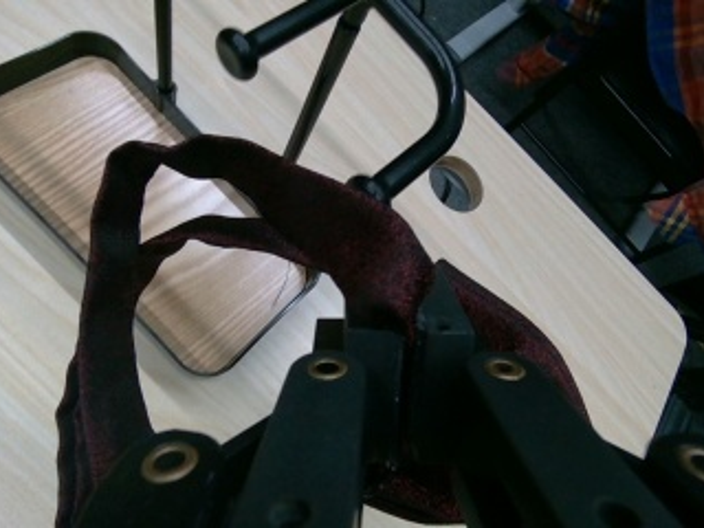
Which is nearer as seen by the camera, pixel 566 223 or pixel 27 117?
pixel 27 117

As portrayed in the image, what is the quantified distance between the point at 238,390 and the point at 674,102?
3.050 feet

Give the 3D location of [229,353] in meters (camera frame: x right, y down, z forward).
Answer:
(-0.069, 0.050, 0.269)

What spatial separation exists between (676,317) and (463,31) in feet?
3.75

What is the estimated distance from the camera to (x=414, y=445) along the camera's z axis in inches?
3.19

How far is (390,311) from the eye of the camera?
0.282ft

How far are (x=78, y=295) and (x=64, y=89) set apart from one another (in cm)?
12.4

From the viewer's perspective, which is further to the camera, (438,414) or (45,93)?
(45,93)

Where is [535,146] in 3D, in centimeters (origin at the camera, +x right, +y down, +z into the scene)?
(49.0, -31.5, 128.1)

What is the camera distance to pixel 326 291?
0.31m

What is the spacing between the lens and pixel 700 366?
1.32 metres

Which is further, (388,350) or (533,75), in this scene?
(533,75)

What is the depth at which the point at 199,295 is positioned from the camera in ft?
0.89

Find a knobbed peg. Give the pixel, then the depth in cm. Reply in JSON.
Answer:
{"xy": [240, 51], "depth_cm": 11.4}

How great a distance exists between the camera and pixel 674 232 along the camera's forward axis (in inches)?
34.91

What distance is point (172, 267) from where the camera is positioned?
269mm

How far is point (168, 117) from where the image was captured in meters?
0.29

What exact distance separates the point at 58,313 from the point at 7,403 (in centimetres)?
4.9
